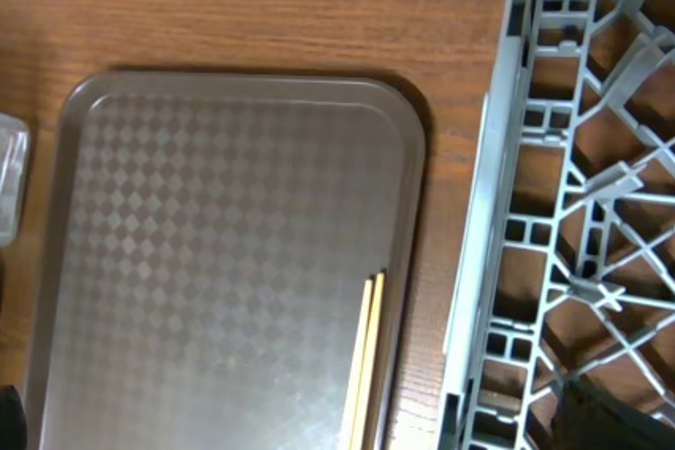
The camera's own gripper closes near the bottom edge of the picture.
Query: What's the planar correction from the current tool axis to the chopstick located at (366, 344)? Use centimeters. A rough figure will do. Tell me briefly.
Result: It's 5cm right and 13cm down.
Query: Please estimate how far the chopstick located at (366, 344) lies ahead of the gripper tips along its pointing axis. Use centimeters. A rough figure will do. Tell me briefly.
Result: About 21cm.
